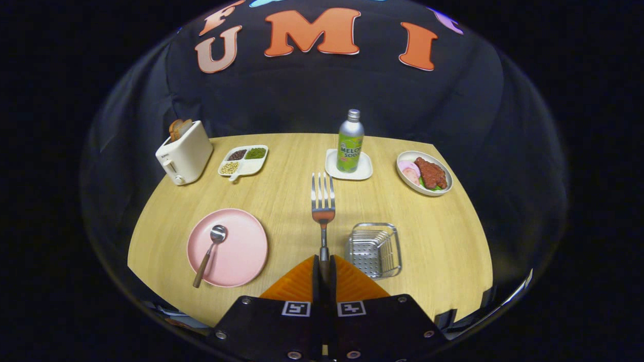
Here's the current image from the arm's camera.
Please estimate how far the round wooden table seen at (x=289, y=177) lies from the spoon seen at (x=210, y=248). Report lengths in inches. Around 11.8 inches.
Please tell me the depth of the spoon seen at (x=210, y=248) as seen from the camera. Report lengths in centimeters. Around 27.7 centimeters.
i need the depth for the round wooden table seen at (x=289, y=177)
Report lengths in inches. Around 18.3 inches.
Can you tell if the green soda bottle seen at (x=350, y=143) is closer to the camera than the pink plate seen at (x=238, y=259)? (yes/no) No.
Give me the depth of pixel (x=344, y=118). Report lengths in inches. Around 25.9 inches.
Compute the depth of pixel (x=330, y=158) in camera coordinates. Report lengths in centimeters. Around 51.8 centimeters.
